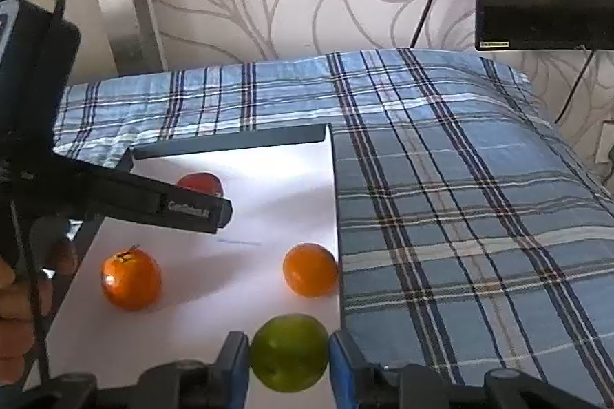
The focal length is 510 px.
Prompt: If both were the same real size, which would look bigger in the photo: the orange @ <310, 268> or the green fruit @ <290, 343>?
A. the green fruit
B. the orange
Response: A

Prompt: Would the green fruit @ <290, 343> need a longer hook than the orange @ <310, 268> to pull it in to the camera?
A. no
B. yes
Response: A

Prompt: Once the photo is flipped top to bottom, which side of the frame holds the plaid cloth @ <485, 253>, left or right?
A. right
B. left
Response: A

